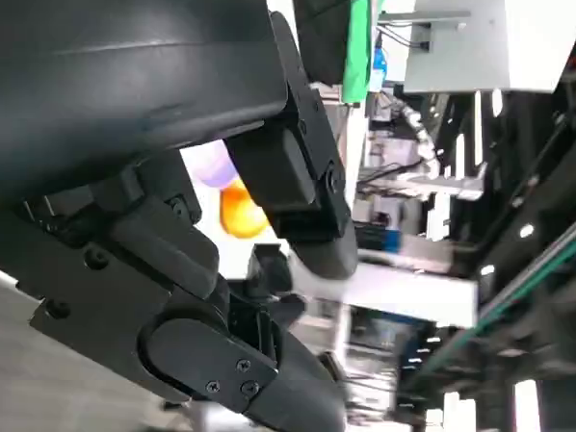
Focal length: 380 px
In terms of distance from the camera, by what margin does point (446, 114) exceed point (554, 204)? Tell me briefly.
Looks like 5.3 ft.
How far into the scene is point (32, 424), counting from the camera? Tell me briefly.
Maybe 3.8 ft.
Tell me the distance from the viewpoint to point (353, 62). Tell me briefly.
About 3.4 ft.
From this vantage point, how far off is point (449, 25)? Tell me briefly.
Roughly 5.3 ft.
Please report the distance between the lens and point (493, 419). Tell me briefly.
It's roughly 15.1 ft from the lens.
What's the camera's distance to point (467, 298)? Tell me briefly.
Around 10.4 ft.
